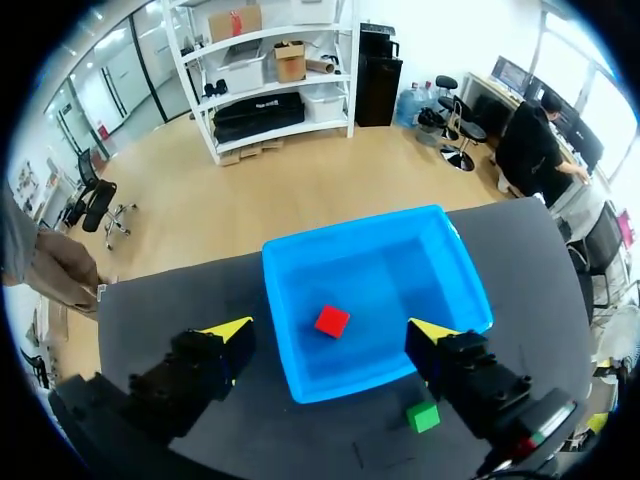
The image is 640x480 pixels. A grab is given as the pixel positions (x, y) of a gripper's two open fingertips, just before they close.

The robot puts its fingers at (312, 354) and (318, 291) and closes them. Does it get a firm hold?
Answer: No

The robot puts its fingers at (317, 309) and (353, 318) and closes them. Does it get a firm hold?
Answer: Yes

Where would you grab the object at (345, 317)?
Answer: [[331, 355], [333, 291]]

